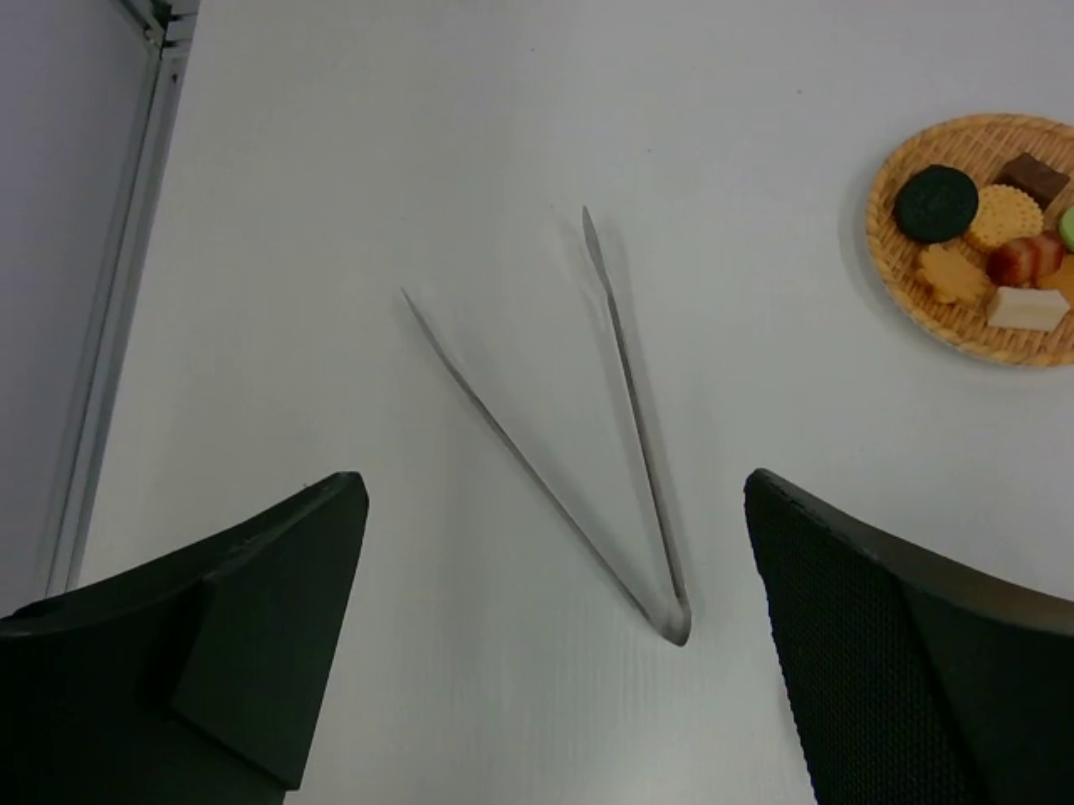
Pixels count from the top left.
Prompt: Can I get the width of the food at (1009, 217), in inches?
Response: 1.5 in

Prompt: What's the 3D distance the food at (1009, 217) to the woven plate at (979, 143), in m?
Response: 0.060 m

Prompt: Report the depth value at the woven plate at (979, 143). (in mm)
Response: 433 mm

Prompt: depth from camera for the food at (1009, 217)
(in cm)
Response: 41.1 cm

